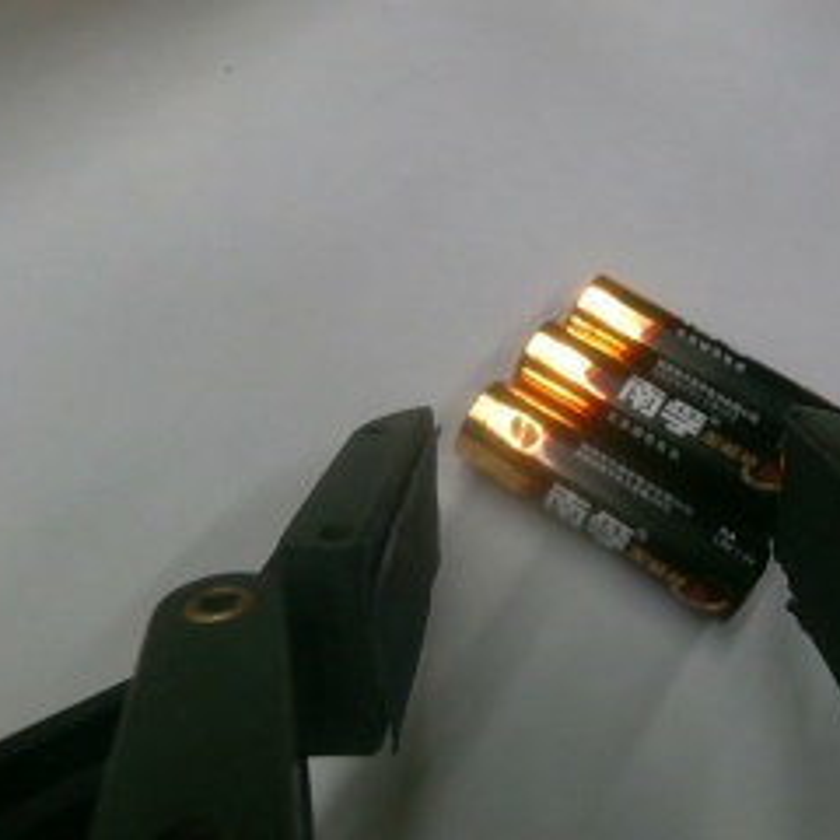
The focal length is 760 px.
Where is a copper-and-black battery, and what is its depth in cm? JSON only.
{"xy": [526, 442], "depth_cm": 11.8}
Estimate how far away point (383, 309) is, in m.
0.140
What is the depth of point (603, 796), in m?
0.102
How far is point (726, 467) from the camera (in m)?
0.117
